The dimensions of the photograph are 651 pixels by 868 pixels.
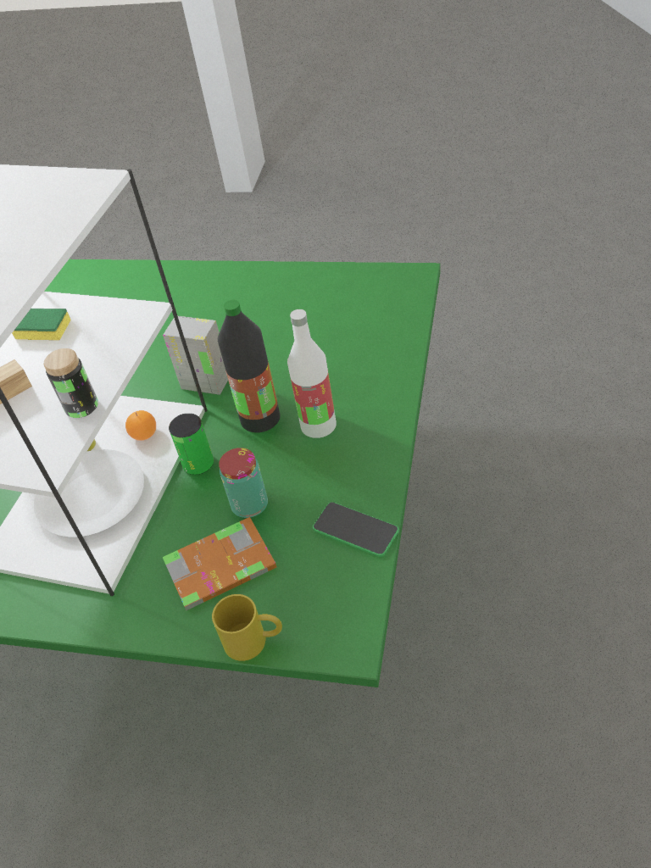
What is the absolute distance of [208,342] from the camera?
71.63 inches

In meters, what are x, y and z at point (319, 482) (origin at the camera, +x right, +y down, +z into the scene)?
(-0.013, 0.097, 1.709)

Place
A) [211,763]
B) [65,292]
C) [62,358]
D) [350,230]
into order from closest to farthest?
1. [62,358]
2. [211,763]
3. [65,292]
4. [350,230]

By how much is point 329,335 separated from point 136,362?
1.891 ft

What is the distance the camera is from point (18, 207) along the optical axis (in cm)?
142.1

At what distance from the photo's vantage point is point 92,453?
179.7 centimetres

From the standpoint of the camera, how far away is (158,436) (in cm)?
183.1

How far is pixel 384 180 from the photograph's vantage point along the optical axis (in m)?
3.675

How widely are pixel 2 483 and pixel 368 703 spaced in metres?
1.095

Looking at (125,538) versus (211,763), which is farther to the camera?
(211,763)

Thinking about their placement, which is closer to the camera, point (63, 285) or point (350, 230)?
point (63, 285)

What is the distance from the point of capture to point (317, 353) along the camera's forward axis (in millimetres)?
1655

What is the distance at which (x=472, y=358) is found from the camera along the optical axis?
112.60 inches

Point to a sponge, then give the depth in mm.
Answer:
(42, 325), 1623 mm

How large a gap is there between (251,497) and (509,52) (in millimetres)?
3583

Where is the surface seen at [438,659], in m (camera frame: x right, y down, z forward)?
(0.283, 0.562, 2.139)

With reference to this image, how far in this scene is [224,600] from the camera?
144.2cm

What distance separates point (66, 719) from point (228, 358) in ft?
3.559
